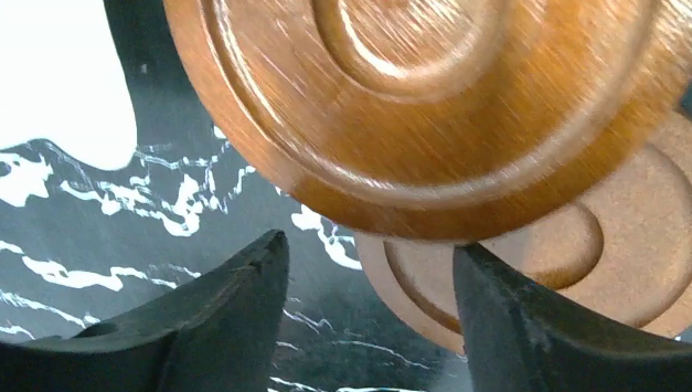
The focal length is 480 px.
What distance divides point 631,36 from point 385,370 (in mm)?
165

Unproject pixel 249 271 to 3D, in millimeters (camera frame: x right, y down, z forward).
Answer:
(-21, 17, 110)

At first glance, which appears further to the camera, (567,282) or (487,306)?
(567,282)

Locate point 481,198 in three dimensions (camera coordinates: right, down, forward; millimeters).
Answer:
(32, 1, 110)

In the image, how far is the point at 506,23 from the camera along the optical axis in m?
0.10

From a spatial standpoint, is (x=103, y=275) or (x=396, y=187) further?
(x=103, y=275)

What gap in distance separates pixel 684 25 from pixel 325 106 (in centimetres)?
7.7

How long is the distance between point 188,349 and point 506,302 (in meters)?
0.06

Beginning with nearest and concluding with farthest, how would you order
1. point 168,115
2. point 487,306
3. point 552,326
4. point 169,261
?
point 552,326, point 487,306, point 168,115, point 169,261

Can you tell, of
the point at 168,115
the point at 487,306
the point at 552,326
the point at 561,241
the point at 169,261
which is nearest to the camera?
the point at 552,326

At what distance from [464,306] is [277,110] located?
0.237 ft

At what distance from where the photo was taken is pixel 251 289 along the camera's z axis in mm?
110

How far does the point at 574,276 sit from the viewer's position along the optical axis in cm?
14.4

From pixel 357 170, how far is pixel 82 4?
0.08 meters

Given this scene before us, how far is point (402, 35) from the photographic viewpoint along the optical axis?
4.26 inches

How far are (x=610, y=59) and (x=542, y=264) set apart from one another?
0.238 ft

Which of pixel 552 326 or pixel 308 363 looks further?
pixel 308 363

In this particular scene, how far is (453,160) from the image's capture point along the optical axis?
111 mm

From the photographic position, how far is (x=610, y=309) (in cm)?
14.5

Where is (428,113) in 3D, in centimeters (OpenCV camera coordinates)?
(2.0, -1.9, 11.0)

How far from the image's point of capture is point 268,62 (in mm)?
116

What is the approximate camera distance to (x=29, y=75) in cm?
15.1

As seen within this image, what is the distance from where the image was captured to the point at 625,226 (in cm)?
12.9
